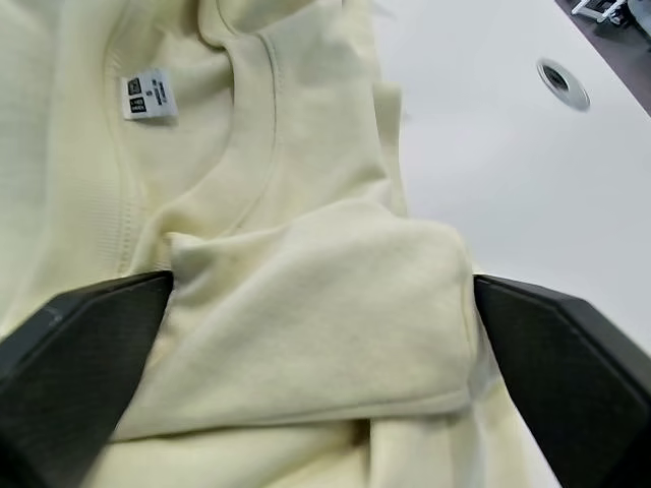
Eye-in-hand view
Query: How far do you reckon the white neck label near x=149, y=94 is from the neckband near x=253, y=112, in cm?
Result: The estimated distance from the neckband near x=253, y=112 to the white neck label near x=149, y=94 is 3.8 cm.
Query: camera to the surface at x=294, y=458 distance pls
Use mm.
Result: The range from the camera to the surface at x=294, y=458 is 77 mm.
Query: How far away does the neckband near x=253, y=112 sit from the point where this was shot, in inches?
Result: The neckband near x=253, y=112 is at a depth of 4.9 in.
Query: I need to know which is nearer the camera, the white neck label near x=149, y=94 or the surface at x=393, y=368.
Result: Weighing the white neck label near x=149, y=94 against the surface at x=393, y=368 for camera distance, the nearer is the surface at x=393, y=368.
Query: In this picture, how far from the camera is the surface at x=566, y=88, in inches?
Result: From the viewpoint of this photo, the surface at x=566, y=88 is 10.3 in away.
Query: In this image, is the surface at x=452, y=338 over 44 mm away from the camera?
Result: yes
